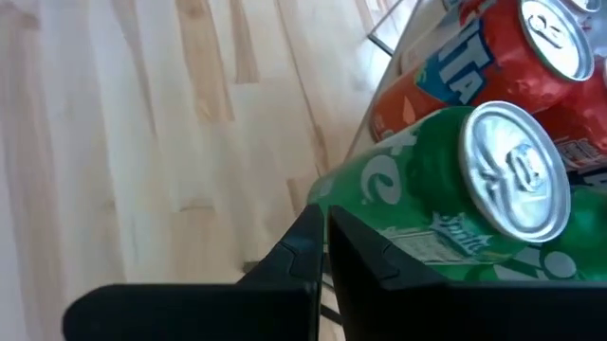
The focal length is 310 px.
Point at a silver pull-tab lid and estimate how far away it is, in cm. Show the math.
Pixel: (513, 169)
Edges: (485, 103), (542, 241)
Size in pixels = sqrt((542 - 485)^2 + (241 - 103)^2) = 149 px
Actual size: about 5.4 cm
Distance from the camera = focal length * actual size / size in pixels = 310 * 5.4 / 149 = 11.2 cm
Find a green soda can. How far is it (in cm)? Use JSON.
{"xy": [456, 188], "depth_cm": 11.0}
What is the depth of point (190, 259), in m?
0.304
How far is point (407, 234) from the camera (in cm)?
13.0
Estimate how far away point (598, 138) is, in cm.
17.0
